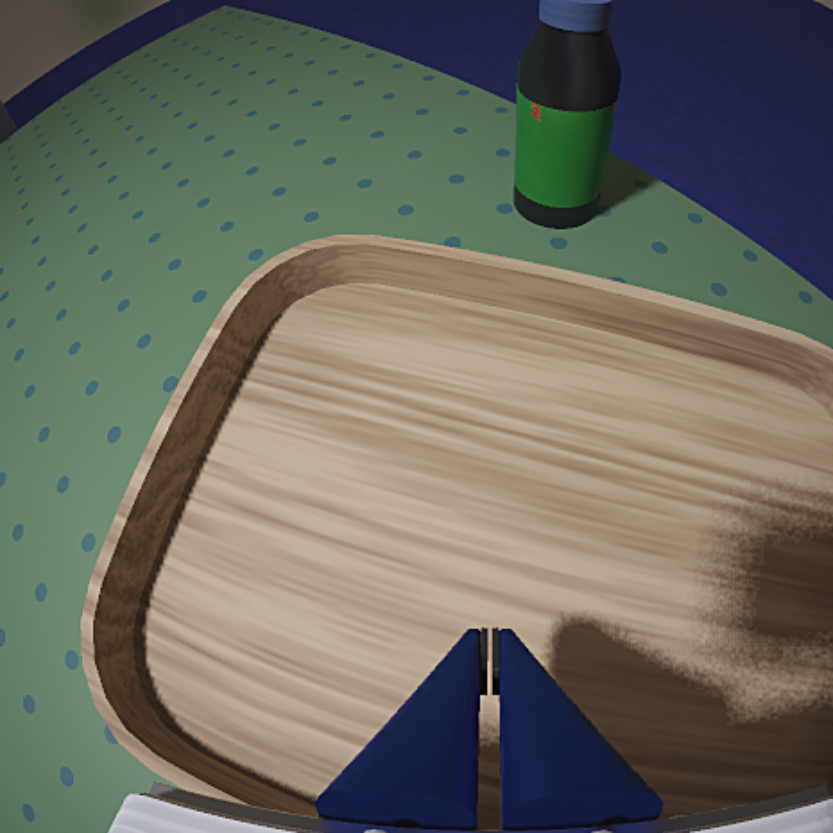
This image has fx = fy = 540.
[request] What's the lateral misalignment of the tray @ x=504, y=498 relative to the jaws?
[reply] Right by 0.5 cm
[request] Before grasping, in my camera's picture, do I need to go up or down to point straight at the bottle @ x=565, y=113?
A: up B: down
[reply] A
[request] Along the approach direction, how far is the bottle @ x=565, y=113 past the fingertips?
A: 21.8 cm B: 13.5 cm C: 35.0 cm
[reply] B
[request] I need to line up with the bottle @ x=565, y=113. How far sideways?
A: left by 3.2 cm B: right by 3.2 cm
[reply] B
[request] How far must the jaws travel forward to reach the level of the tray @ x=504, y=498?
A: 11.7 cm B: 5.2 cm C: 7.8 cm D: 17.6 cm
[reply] C
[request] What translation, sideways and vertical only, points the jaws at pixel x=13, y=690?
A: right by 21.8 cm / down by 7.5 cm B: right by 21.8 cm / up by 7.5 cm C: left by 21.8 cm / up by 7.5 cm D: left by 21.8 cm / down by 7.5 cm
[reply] D
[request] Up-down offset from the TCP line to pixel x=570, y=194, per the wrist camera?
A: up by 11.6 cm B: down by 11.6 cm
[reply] A
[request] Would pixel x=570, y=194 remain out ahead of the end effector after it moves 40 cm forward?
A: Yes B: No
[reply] B
